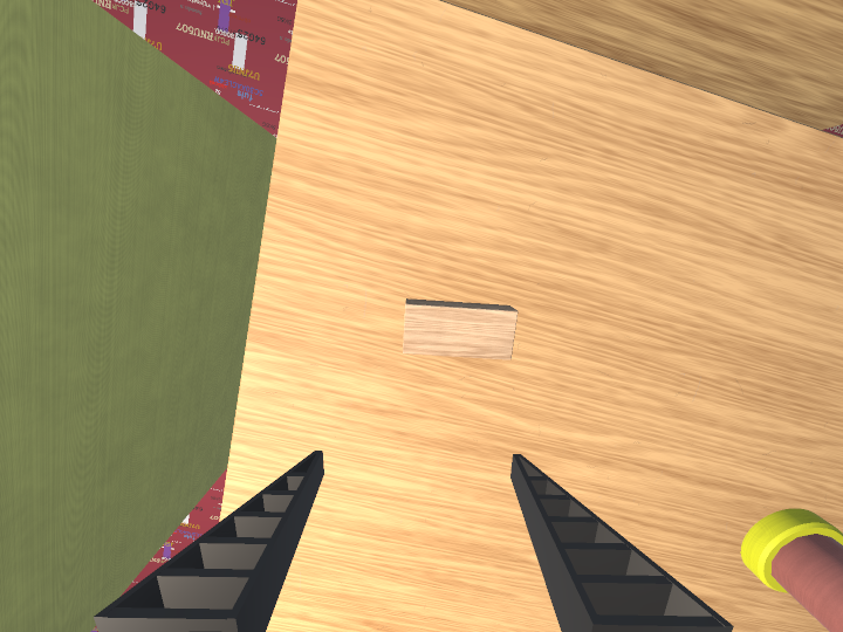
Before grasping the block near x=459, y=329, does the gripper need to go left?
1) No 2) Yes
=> 1) No
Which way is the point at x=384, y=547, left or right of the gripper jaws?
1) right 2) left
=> 2) left
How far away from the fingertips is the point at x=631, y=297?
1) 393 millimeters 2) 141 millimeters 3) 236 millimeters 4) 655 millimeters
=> 3) 236 millimeters
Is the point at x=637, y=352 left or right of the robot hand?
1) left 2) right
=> 2) right
